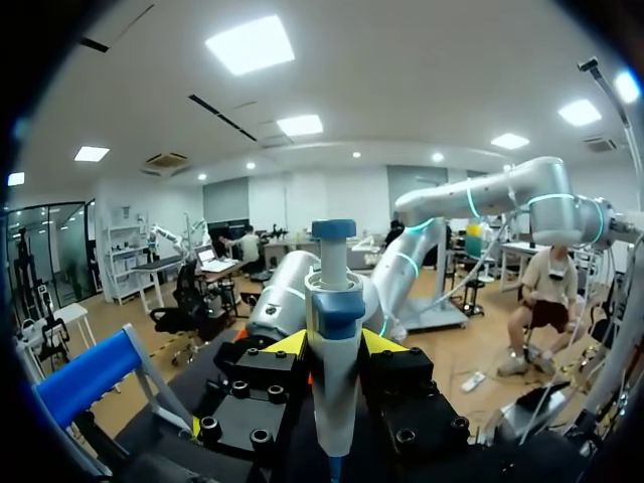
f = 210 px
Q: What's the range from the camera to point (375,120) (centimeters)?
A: About 269.8 cm.
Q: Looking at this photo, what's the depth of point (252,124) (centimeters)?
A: About 249.4 cm.
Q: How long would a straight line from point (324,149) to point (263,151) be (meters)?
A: About 1.168 m.
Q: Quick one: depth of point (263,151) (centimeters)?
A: About 355.4 cm.
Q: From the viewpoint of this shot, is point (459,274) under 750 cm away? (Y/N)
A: Y.
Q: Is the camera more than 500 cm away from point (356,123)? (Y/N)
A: N.
